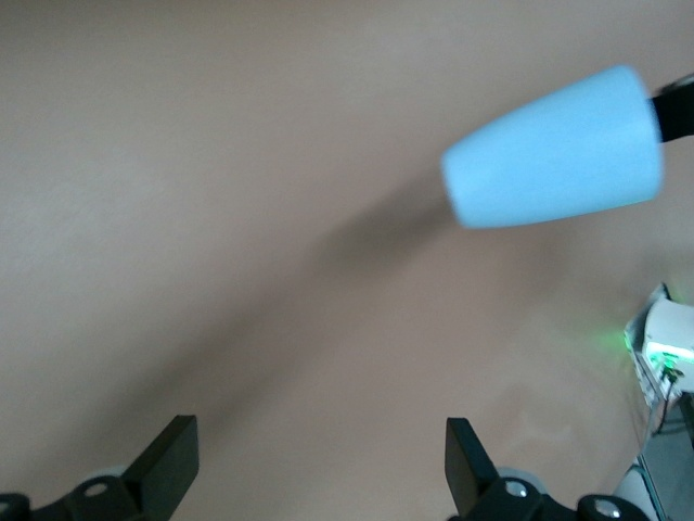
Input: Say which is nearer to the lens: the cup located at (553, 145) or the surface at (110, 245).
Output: the cup located at (553, 145)
